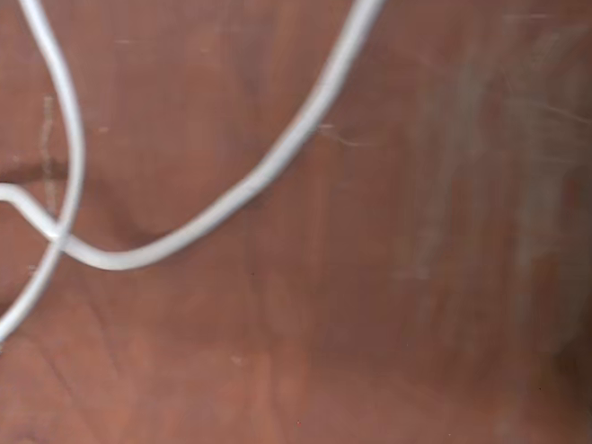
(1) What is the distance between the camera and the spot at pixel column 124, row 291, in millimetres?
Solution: Around 229 mm.
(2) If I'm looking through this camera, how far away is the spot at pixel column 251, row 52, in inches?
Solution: Maybe 10.4 in.
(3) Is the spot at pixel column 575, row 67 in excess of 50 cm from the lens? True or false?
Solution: False.
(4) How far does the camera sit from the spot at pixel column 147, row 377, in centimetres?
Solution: The camera is 21.9 cm from the spot at pixel column 147, row 377.
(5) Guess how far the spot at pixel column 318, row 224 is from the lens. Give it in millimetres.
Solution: It's roughly 241 mm from the lens.
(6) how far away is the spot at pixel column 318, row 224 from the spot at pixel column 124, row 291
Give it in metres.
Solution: roughly 0.075 m
